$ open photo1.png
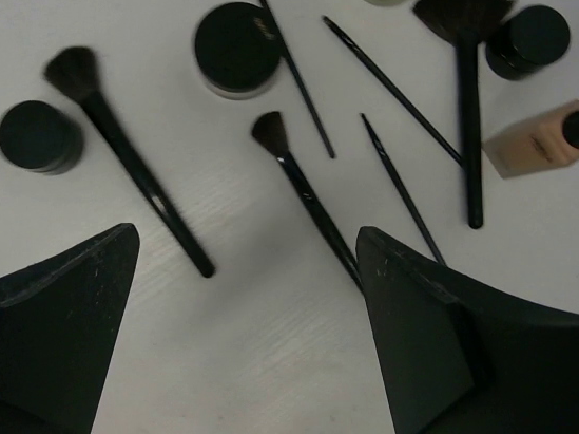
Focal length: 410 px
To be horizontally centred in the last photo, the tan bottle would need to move left.
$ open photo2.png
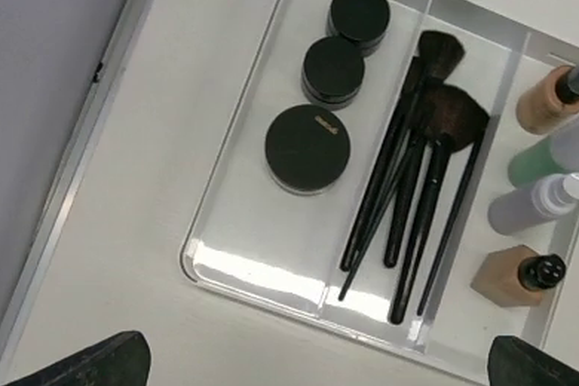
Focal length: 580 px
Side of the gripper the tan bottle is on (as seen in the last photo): right
